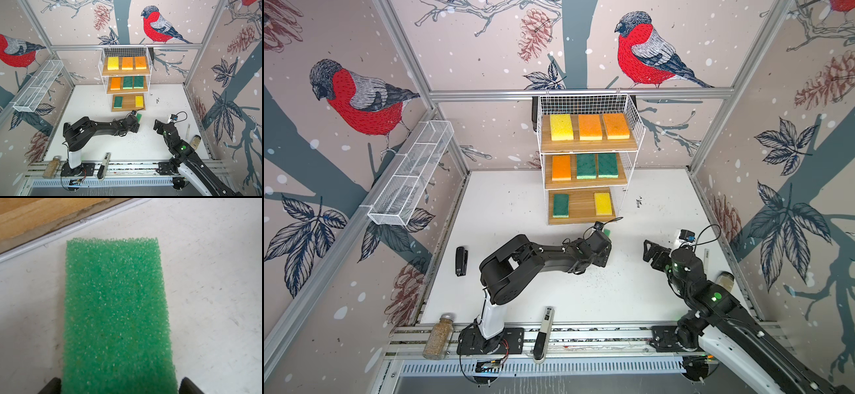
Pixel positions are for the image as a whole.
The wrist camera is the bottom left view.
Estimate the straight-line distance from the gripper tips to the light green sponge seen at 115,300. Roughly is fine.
0.05 metres from the fingertips.
